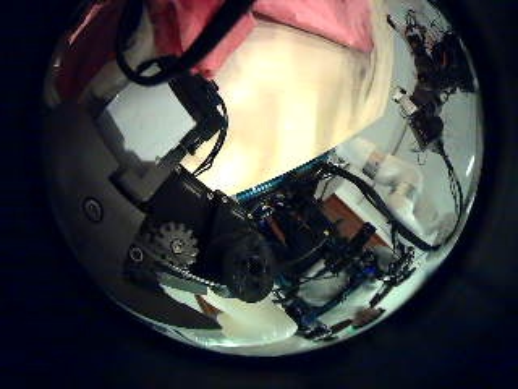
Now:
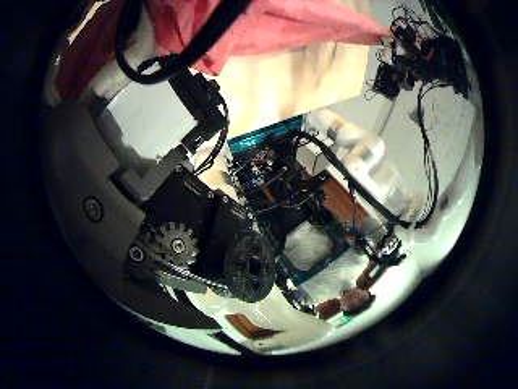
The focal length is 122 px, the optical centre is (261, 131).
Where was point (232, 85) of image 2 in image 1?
[251, 107]
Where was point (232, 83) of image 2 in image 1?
[251, 104]
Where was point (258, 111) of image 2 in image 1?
[288, 150]
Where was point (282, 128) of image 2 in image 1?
[307, 164]
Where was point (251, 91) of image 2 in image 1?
[283, 119]
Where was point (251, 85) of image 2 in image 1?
[284, 108]
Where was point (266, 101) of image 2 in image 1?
[301, 134]
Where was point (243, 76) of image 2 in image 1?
[273, 92]
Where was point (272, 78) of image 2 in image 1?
[315, 98]
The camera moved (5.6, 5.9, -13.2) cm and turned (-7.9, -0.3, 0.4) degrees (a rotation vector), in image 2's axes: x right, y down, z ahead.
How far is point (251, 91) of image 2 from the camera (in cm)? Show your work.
In image 1: (283, 119)
Lens distortion: small
Without the rotation = (283, 119) rotated by (7.9, 0.3, -0.4) degrees = (284, 101)
Shift in x = 284 - 251 = 33 px
Pixels from centre = 284 - 261 = 23 px
Depth = (focal length * move right - pixels from centre * move ahead) / shift = (122 * 5.6 - 23 * (-13.2)) / 33 = (683.2 - (-303.6)) / 33 = 986.8 / 33 = 29.9 cm
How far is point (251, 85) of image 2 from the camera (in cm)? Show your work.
In image 1: (284, 108)
Lens distortion: small
Without the rotation = (284, 108) rotated by (7.9, 0.3, -0.4) degrees = (285, 90)
Shift in x = 285 - 251 = 34 px
Pixels from centre = 285 - 261 = 24 px
Depth = (focal length * move right - pixels from centre * move ahead) / shift = (122 * 5.6 - 24 * (-13.2)) / 34 = (683.2 - (-316.8)) / 34 = 1000 / 34 = 29.4 cm
